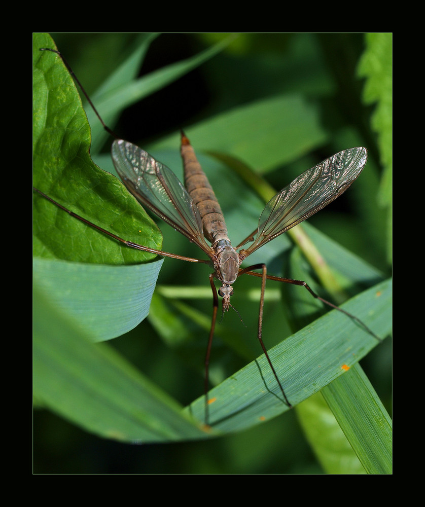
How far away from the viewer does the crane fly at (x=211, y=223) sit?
9.5cm
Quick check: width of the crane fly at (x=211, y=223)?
5.2cm
